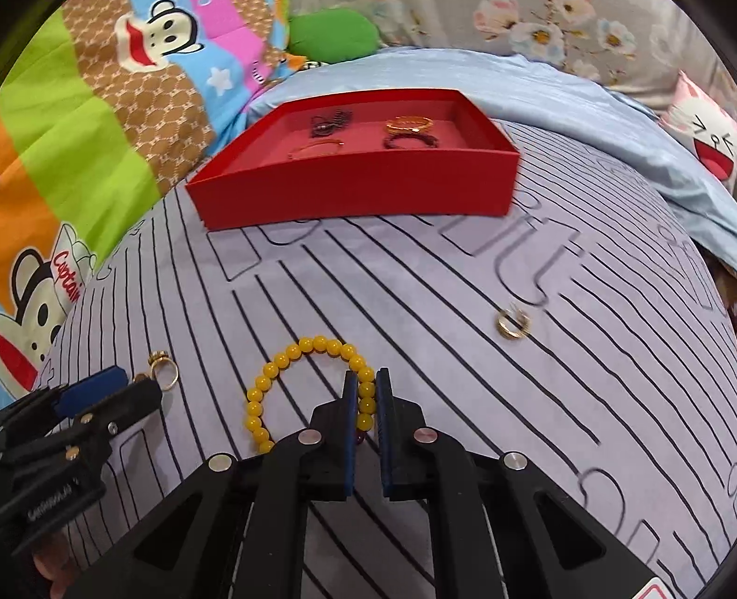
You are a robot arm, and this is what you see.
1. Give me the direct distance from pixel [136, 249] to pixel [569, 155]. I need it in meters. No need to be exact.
0.51 meters
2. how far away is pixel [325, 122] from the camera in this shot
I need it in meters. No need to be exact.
0.34 meters
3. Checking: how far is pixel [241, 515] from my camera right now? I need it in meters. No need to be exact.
0.05 meters
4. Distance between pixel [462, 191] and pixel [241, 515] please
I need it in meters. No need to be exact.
0.20 meters
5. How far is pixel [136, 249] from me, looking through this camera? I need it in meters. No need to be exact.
0.23 meters
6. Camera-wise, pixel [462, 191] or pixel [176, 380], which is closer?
pixel [176, 380]
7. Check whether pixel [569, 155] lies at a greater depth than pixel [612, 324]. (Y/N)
Y
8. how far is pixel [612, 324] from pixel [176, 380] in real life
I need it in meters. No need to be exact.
0.26 meters
